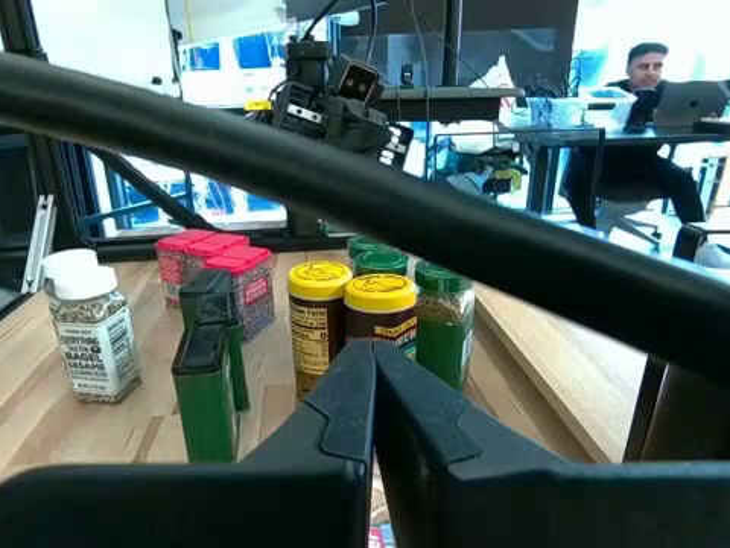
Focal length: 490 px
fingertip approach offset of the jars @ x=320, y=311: 225 mm.
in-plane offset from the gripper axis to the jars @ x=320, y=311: Left by 11 mm and down by 91 mm.
